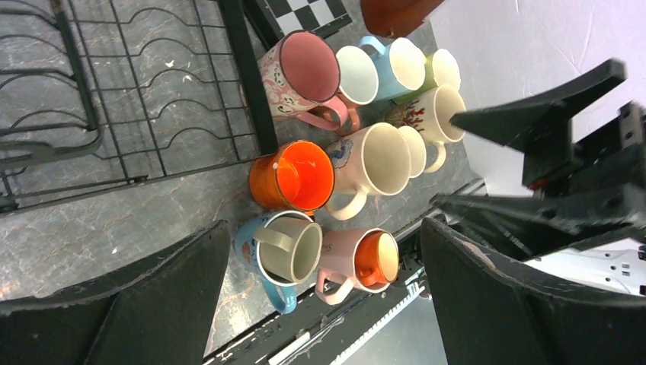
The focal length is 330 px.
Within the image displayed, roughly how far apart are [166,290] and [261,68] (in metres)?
0.348

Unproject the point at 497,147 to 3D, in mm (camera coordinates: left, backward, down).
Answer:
(-404, -783, -87)

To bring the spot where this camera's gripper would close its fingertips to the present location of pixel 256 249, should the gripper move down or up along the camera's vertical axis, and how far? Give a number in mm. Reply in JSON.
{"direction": "down", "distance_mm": 50}

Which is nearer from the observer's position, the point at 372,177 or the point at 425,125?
the point at 372,177

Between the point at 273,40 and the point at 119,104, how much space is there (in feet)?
0.719

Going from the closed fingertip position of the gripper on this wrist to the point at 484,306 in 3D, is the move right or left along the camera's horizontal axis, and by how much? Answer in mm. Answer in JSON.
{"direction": "right", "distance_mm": 44}

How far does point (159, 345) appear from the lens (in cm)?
8.6

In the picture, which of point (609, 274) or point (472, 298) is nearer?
point (472, 298)

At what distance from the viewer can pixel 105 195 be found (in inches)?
13.74

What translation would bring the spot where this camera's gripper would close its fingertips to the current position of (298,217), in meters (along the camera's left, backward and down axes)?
(0.032, -0.225, 0.021)

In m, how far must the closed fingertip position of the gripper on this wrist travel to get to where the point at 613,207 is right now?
0.163

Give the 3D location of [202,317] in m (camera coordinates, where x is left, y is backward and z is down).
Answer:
(0.044, -0.114, 0.047)

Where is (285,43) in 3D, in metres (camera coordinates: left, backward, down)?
(0.048, -0.366, -0.156)

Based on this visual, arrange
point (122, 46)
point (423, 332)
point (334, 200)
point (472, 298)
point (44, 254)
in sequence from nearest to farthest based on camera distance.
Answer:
point (472, 298), point (44, 254), point (122, 46), point (334, 200), point (423, 332)

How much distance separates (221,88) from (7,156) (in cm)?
21.9

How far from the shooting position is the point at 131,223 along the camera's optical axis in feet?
1.185

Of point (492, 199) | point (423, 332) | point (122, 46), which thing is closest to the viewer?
point (492, 199)

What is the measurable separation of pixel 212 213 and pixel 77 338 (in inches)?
14.67

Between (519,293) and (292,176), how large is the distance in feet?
1.329

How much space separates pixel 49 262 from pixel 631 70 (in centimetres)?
88.1

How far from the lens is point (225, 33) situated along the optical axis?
42.5 cm

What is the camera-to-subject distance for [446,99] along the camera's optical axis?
52.7cm

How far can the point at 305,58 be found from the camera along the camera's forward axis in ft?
1.248

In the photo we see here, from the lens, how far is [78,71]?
0.324 metres

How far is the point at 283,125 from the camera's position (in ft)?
1.606

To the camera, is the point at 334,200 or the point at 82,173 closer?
the point at 82,173

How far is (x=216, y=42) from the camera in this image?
41.7 centimetres
